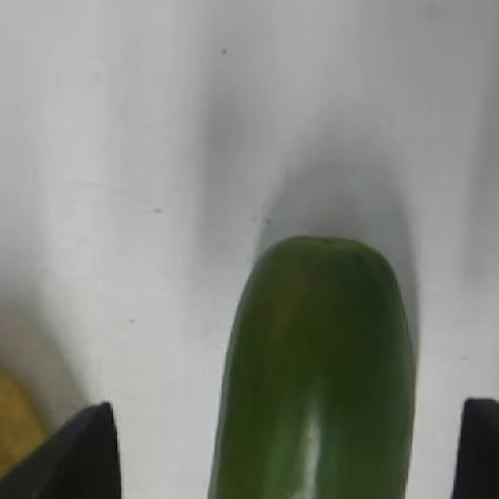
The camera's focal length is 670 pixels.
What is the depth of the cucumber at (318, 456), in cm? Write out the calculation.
Physical size ≈ 4.4 cm
Endpoints: (217, 444), (407, 468)
Apparent size = √((407 − 217)² + (468 − 444)²) = 192 px
Distance = focal length × physical size ÷ apparent size = 670 × 4.4 ÷ 192 = 15.4 cm
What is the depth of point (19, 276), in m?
0.182
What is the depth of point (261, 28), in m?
0.157
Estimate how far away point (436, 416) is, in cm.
17.6
